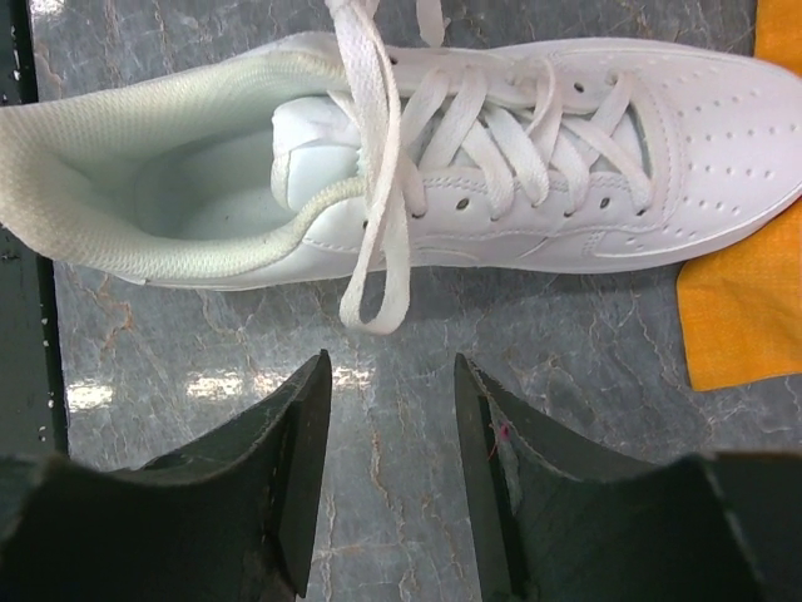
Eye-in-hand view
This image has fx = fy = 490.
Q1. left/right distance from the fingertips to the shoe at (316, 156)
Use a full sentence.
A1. Compared with the fingertips, the shoe at (316, 156) sits off to the side by 0.020 m to the left.

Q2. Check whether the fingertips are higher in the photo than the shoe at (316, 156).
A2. No.

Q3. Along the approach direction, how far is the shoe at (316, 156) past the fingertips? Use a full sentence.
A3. The approach depth from the fingertips to the shoe at (316, 156) is about 0.035 m.

